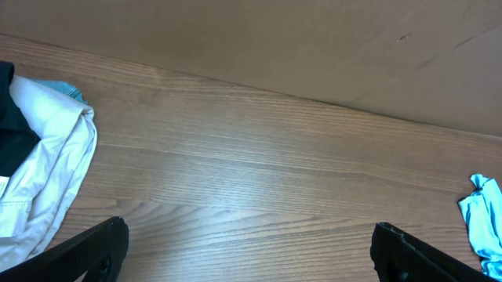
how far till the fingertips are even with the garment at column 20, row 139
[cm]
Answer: 20.8
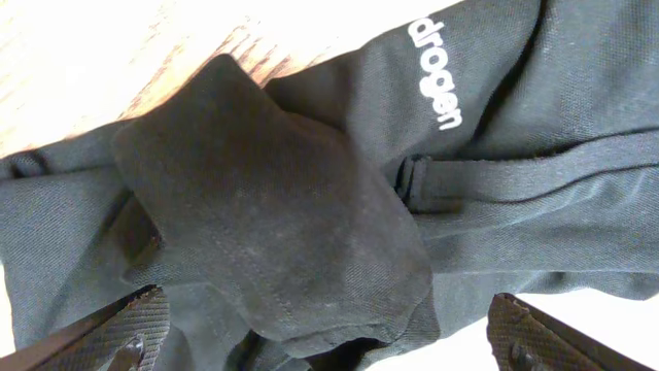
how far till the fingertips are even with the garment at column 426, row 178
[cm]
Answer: 5.7
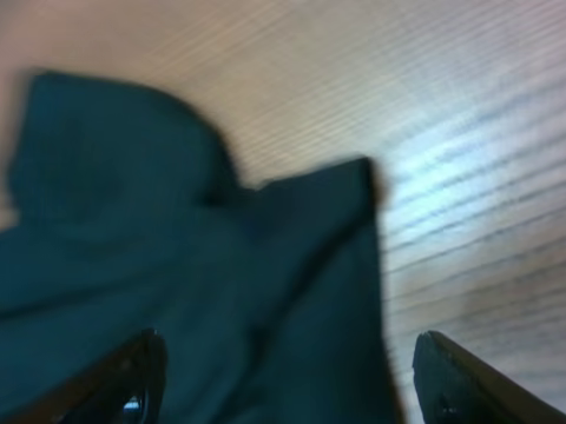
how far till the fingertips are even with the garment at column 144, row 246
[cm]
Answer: 16.0
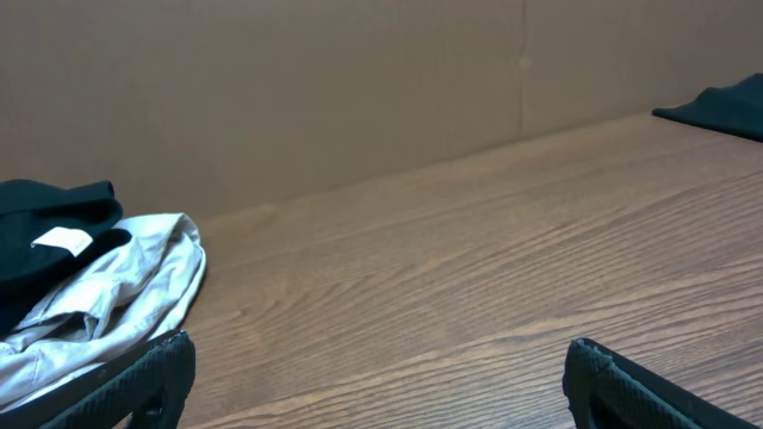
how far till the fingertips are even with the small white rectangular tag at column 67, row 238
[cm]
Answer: 21.1
